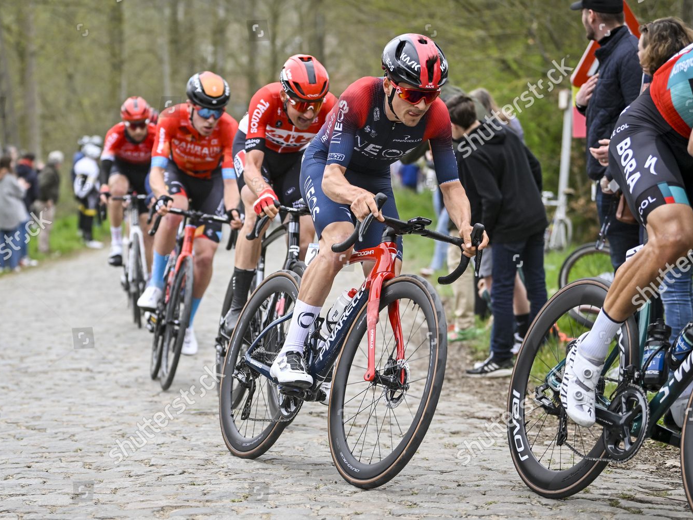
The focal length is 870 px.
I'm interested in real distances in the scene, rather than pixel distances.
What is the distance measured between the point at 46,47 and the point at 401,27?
19675mm

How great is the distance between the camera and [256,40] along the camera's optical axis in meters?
29.2

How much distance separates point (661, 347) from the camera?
3790mm

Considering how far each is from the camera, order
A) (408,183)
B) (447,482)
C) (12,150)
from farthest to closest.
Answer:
1. (408,183)
2. (12,150)
3. (447,482)

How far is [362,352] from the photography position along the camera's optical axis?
4485mm

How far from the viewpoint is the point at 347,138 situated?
15.0 ft

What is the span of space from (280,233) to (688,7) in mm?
4730

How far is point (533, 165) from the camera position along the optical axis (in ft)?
25.6

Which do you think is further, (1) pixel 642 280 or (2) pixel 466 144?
(2) pixel 466 144

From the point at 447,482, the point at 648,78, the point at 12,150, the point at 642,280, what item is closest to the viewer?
the point at 642,280

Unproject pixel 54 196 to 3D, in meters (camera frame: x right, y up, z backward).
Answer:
(-7.38, 1.61, -21.90)

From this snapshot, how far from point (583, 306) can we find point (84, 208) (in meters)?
19.7

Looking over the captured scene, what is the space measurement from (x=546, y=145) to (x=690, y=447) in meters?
11.7

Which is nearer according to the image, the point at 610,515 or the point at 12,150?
the point at 610,515

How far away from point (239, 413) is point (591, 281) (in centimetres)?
240

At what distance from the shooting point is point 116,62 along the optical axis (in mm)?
32784

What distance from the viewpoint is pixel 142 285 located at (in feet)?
34.5

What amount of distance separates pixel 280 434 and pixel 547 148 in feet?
34.6

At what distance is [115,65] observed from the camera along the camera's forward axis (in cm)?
3303

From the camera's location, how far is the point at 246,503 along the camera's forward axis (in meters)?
4.02

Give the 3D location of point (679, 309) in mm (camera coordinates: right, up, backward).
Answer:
(1957, -289, -5104)

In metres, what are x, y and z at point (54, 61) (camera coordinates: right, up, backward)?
(-11.04, 7.53, -32.78)
